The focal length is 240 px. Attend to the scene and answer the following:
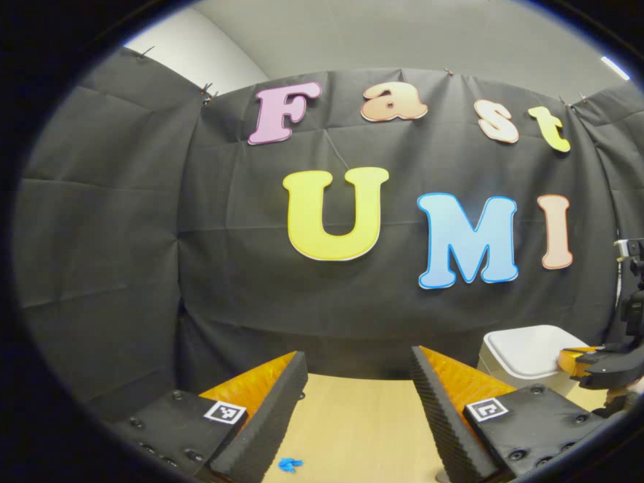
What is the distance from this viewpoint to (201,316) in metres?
0.873

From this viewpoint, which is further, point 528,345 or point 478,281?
point 478,281

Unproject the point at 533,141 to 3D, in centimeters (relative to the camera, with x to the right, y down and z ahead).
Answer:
(88.8, -51.8, 59.4)

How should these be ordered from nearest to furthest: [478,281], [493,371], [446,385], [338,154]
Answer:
1. [446,385]
2. [493,371]
3. [478,281]
4. [338,154]

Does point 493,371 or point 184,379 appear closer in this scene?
point 493,371

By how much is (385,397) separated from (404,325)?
294 millimetres

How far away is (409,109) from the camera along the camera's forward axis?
0.739 meters

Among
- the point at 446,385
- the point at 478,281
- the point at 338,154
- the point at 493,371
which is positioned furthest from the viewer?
the point at 338,154

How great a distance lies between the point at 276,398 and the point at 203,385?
4.129 feet

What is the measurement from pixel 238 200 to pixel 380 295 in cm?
65.9

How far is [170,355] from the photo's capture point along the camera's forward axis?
0.777m

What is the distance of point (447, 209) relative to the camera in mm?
677

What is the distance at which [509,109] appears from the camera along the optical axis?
2.053 ft

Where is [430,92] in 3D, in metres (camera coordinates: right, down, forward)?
(0.431, -0.730, 0.713)

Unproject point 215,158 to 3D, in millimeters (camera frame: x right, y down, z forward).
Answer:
(-484, -417, 906)

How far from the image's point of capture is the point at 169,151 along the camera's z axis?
2.813 feet

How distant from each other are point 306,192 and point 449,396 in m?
0.784

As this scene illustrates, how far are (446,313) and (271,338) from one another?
64.8 cm

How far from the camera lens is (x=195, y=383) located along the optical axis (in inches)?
33.58

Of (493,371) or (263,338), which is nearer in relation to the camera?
(493,371)

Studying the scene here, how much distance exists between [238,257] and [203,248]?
0.185 metres

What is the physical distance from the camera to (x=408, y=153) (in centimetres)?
73.3

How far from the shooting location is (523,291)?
0.600m
